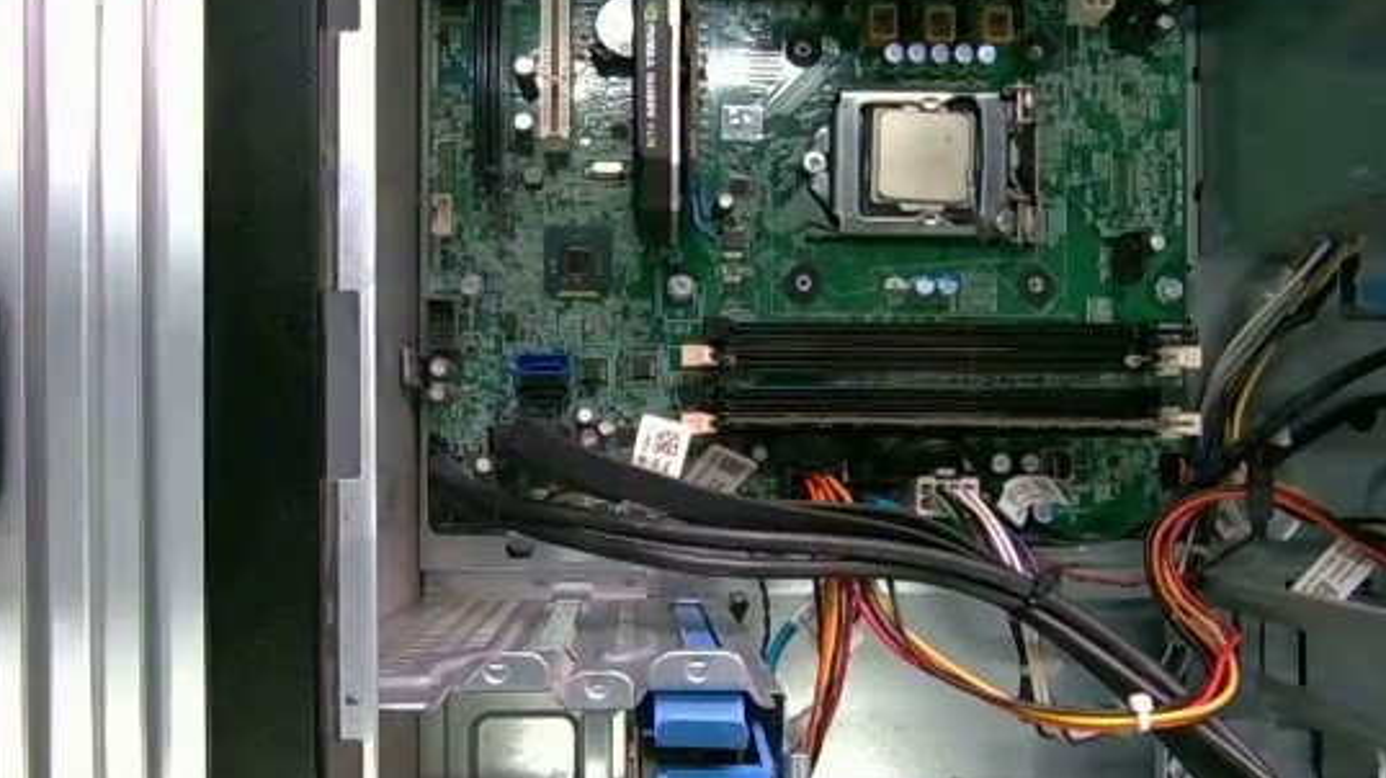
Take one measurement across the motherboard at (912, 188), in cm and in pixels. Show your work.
Actual span ~ 24.4 cm
Edges: (426, 188), (1188, 188)
Apparent span = 1188 - 426 = 762 px
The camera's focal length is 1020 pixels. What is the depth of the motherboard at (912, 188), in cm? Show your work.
Depth = focal length * actual span / apparent span = 1020 * 24.4 / 762 = 32.7 cm
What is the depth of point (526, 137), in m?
0.32
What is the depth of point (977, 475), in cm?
30.9
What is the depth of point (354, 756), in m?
0.17
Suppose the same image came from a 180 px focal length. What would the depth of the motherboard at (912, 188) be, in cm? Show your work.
Depth = focal length * actual span / apparent span = 180 * 24.4 / 762 = 5.8 cm
